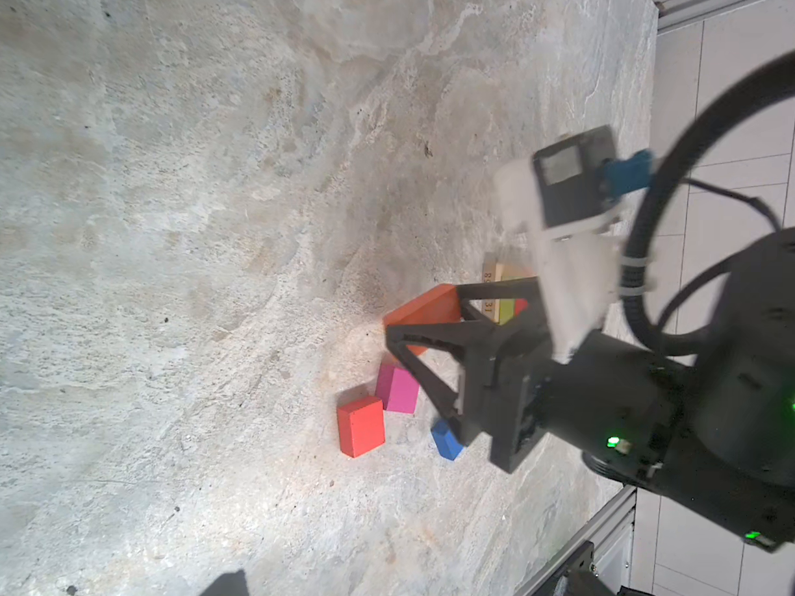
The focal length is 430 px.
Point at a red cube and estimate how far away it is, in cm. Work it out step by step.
Position in the image: (361, 417)
Edges: (359, 399), (364, 453)
Apparent size = √((364 - 359)² + (453 - 399)²) = 54 px
Real size ≈ 3.5 cm
Distance from the camera = focal length · real size / apparent size = 430 · 3.5 / 54 = 27.9 cm
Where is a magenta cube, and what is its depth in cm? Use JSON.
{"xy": [396, 385], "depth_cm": 31.0}
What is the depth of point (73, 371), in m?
0.19
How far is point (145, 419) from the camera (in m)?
0.21
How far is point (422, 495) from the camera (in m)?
0.37
